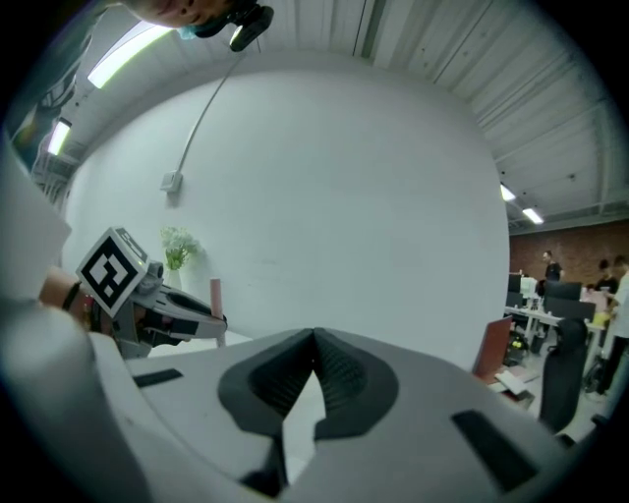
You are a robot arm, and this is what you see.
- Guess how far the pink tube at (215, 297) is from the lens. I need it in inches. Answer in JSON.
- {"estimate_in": 7.1}
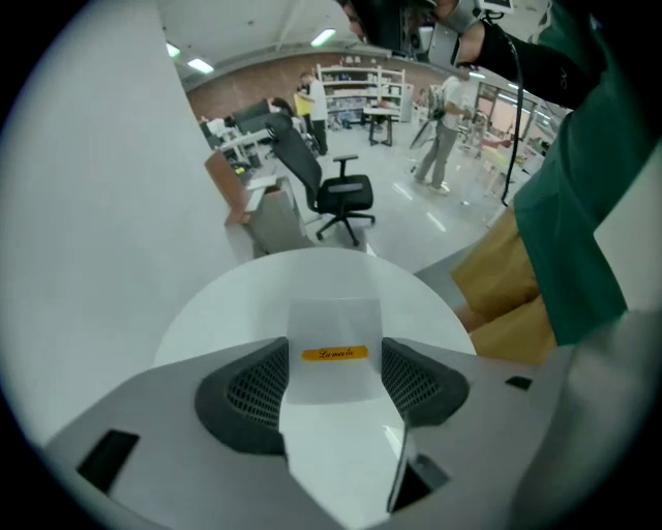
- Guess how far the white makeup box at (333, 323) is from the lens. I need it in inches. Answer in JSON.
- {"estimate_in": 3.7}
